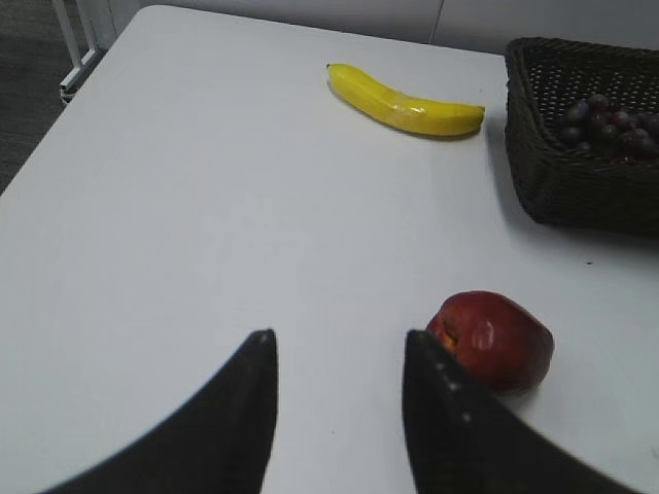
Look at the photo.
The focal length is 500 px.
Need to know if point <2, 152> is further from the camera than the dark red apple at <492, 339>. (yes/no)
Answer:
Yes.
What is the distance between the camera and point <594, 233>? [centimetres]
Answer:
Around 44.4 centimetres.
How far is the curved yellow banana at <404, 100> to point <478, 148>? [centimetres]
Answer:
Approximately 8.9 centimetres.
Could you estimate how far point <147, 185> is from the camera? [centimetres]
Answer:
About 44.7 centimetres.
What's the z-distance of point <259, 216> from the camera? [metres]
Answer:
Estimated at 0.432 metres.
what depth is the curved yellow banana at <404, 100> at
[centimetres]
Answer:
About 51.0 centimetres.
